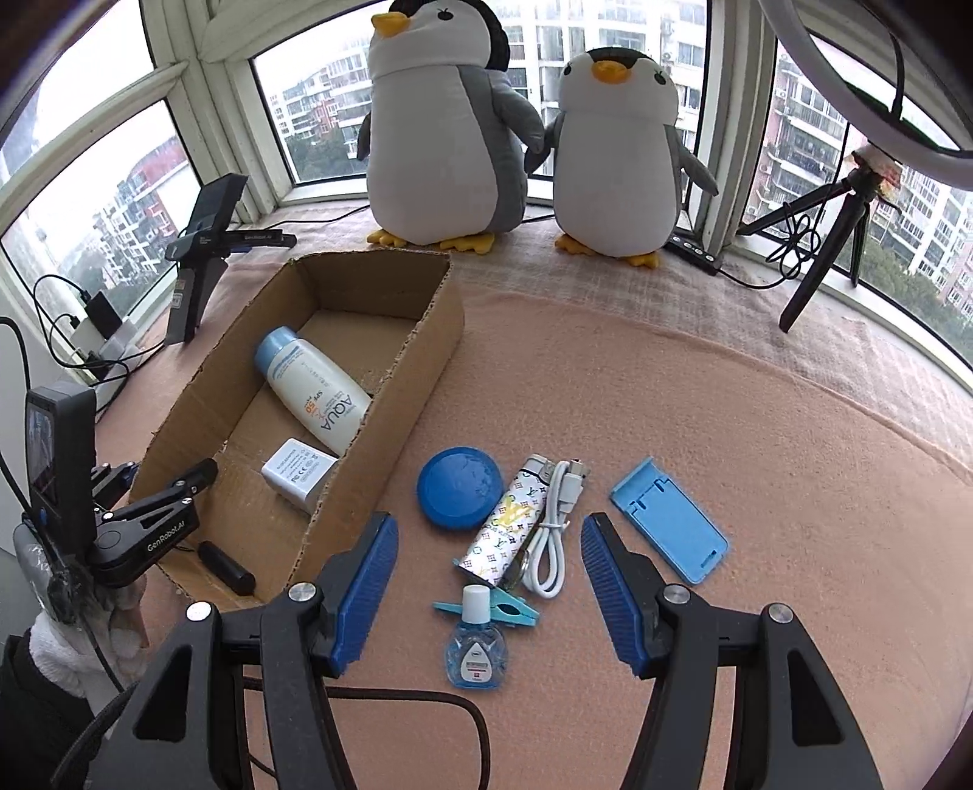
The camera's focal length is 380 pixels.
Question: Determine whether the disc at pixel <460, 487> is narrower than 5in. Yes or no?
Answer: yes

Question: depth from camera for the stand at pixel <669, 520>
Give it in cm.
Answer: 19.4cm

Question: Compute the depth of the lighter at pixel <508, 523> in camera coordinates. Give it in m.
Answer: 0.191m

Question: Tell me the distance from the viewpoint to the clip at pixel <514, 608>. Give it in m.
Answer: 0.176m

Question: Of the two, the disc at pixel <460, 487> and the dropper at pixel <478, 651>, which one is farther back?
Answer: the disc

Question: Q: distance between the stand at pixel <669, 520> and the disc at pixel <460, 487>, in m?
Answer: 0.123m

